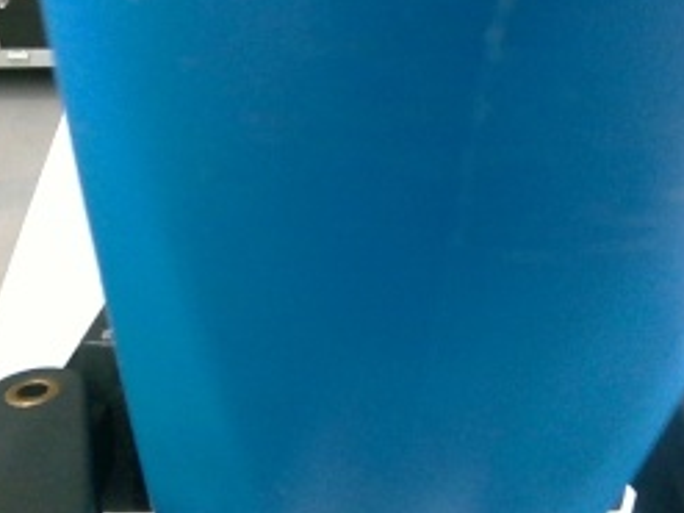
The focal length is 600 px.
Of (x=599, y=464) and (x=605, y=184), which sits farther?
(x=599, y=464)

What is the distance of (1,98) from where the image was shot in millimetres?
1941

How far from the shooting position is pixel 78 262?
282 mm

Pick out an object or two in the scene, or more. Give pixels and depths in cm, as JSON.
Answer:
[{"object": "blue wall", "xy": [416, 195], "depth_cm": 4.1}]

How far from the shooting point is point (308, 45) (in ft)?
0.117

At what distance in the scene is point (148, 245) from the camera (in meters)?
0.045

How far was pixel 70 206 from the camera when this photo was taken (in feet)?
1.038

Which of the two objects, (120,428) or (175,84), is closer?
(175,84)

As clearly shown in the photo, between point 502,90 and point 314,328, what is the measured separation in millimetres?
22

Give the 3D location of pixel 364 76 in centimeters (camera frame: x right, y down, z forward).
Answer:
(0.1, -1.1, 3.7)

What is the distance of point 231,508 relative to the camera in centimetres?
6.2

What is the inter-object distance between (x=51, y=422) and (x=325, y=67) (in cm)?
5.2

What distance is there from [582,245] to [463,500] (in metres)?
0.031

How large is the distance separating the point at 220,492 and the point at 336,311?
0.027 m

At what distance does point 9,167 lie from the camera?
1618 mm

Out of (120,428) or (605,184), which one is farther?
(120,428)

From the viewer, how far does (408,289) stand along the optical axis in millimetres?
46

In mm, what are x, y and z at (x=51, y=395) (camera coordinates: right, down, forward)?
(-35, 17, 70)
